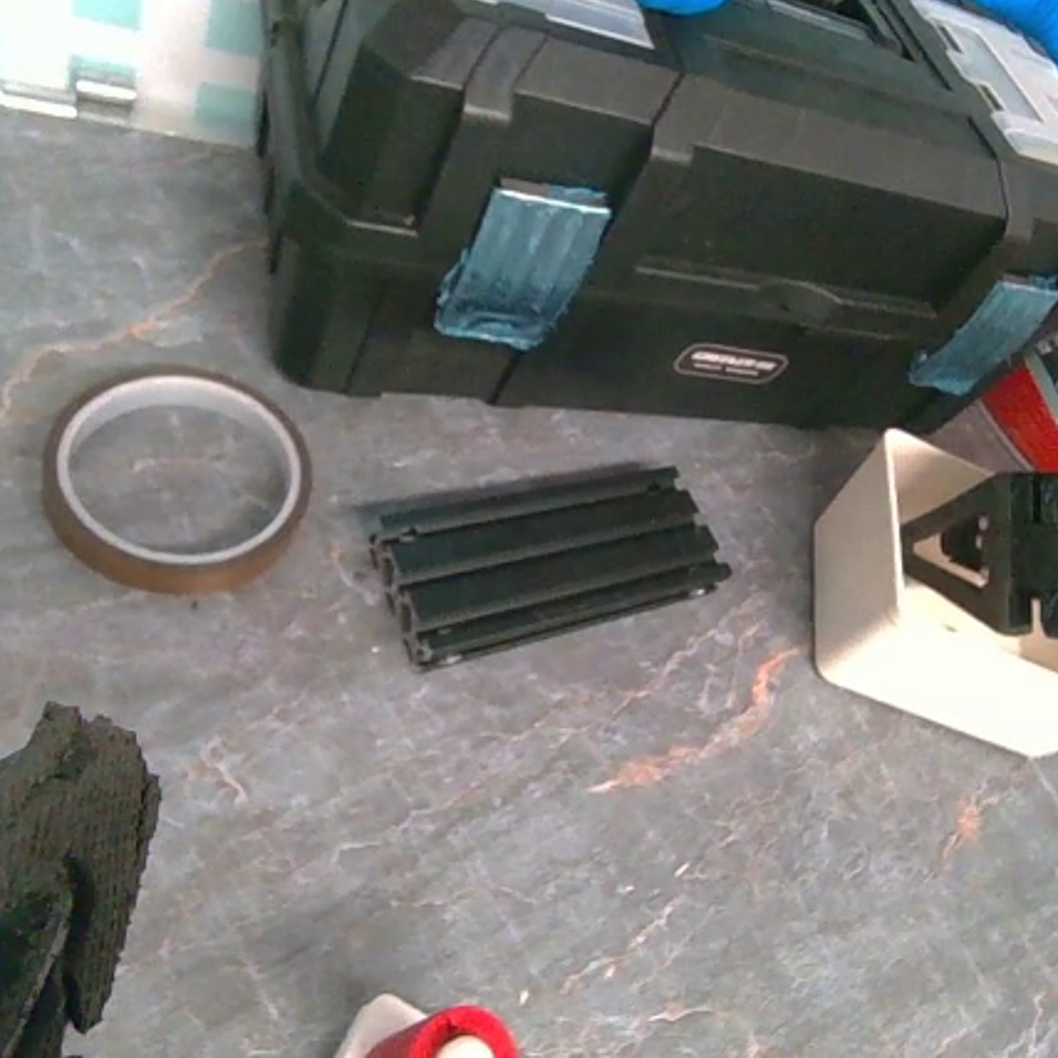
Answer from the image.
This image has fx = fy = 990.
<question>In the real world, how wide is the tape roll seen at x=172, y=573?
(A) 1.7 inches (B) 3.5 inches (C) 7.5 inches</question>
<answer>(B)</answer>
